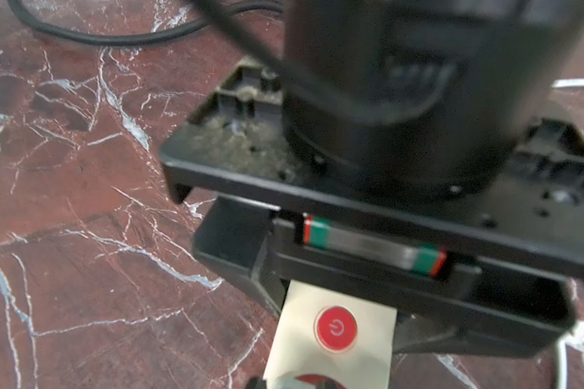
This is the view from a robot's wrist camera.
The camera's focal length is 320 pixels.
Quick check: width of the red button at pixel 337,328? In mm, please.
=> Best guess: 16 mm.
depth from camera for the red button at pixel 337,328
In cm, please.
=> 12.8 cm from the camera.
